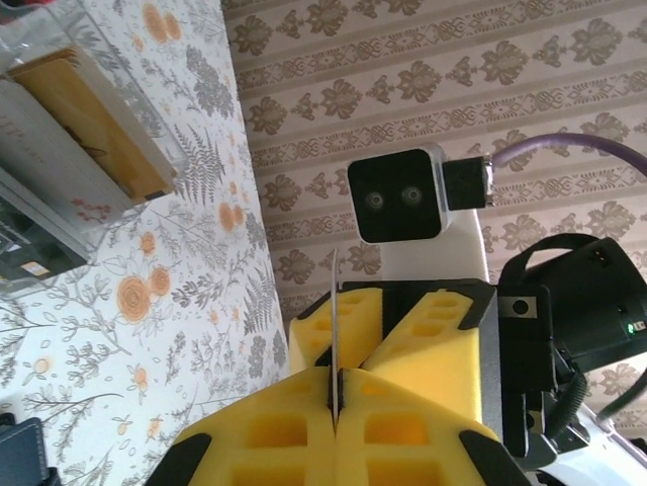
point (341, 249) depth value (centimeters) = 72
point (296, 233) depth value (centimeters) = 73
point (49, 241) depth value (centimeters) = 21
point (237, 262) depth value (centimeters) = 55
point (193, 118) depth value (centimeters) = 49
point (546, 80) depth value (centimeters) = 61
